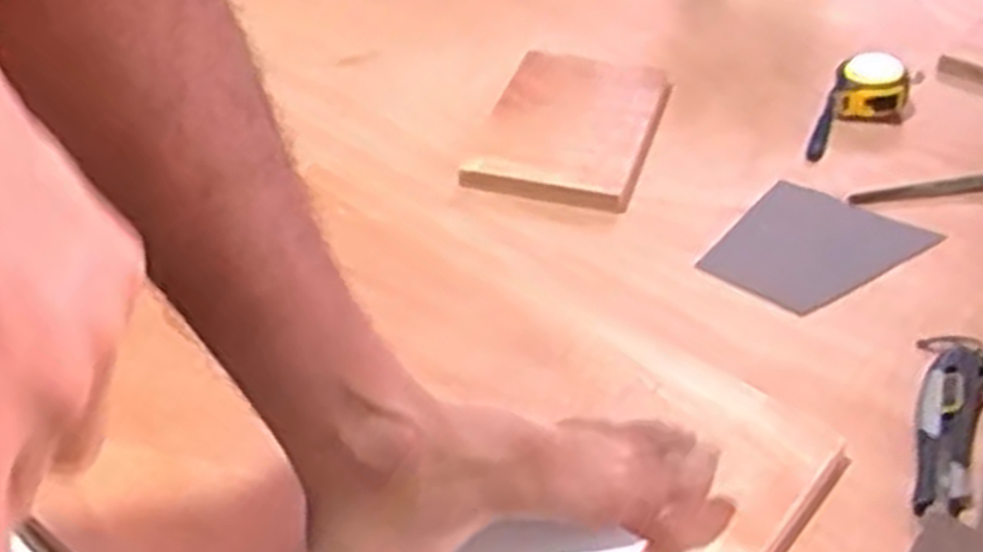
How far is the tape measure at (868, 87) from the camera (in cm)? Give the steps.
Opposite edges: (834, 86), (911, 86)
Actual size ≈ 6.9 cm
Size in pixels = 911 − 834 = 77 px
Focal length ≈ 1090 px
Depth = focal length × actual size ÷ size in pixels = 1090 × 6.9 ÷ 77 = 97.7 cm
